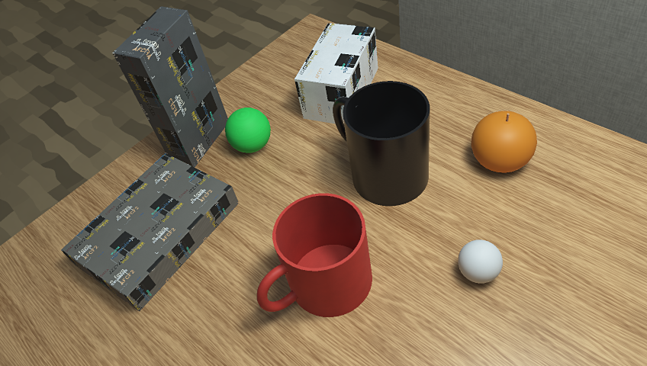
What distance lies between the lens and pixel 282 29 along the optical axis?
2248 millimetres

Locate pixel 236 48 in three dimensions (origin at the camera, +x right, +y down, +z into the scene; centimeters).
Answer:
(-36.1, -55.6, 220.7)

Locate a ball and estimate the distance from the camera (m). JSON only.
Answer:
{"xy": [480, 261], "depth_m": 0.510}

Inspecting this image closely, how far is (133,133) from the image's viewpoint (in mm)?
1954

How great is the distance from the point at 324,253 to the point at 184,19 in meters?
0.31

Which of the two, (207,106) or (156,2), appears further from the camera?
(156,2)

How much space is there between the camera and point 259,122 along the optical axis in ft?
2.19

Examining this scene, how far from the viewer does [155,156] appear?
724mm

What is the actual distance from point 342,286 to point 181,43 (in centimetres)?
33.8

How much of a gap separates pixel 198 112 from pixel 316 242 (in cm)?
23.7

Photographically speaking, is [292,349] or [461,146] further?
[461,146]

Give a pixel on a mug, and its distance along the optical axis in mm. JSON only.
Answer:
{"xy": [320, 245], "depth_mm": 587}

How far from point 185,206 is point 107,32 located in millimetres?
2115

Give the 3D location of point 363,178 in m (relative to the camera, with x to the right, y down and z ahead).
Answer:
(0.045, -0.005, 0.597)

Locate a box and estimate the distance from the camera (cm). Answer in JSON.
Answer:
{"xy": [173, 84], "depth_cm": 62.2}

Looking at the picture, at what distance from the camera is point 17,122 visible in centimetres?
209.2

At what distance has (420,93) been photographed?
1.871ft

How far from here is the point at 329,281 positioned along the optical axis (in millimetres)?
484

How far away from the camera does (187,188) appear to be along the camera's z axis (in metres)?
0.63

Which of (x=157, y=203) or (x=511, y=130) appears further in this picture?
(x=157, y=203)
